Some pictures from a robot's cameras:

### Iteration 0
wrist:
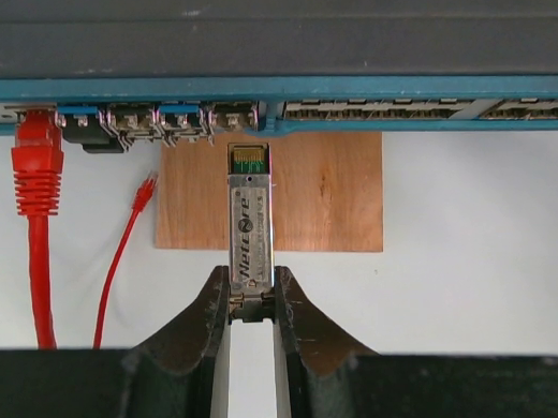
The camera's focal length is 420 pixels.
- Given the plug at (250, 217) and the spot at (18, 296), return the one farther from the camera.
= spot at (18, 296)

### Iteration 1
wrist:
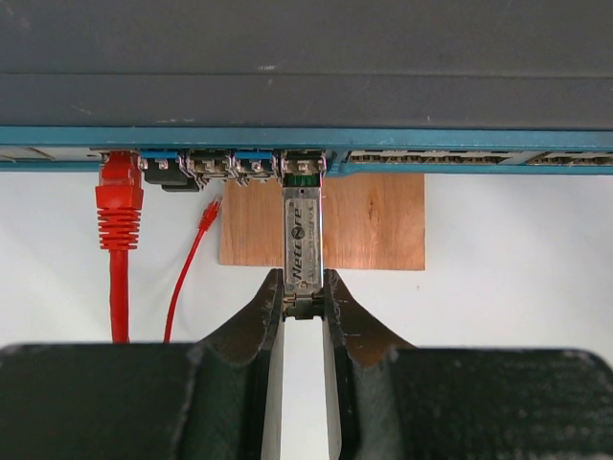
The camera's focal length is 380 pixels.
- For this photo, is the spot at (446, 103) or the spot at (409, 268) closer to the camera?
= spot at (446, 103)
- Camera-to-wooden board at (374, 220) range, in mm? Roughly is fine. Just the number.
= 404
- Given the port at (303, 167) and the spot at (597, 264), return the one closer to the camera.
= port at (303, 167)
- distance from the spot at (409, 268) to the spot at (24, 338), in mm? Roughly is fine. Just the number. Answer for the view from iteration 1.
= 428

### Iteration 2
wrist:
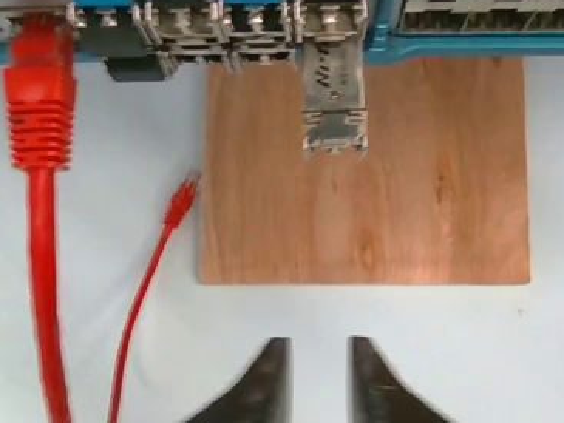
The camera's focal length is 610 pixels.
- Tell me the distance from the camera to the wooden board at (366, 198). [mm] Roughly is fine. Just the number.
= 405
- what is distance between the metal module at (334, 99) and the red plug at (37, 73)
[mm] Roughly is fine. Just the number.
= 65
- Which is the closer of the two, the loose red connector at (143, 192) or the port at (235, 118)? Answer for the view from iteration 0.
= port
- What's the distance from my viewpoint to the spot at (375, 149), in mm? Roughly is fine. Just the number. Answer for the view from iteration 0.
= 419
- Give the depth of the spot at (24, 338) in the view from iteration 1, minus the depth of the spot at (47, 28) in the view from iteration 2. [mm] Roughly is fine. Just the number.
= 266
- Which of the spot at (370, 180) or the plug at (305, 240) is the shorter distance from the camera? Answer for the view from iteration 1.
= plug at (305, 240)
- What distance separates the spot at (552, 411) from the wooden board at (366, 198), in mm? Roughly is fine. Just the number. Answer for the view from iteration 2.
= 188
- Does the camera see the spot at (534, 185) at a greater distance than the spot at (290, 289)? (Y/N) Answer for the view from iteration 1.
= Y
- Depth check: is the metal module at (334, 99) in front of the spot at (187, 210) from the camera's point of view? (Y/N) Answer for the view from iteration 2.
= Y
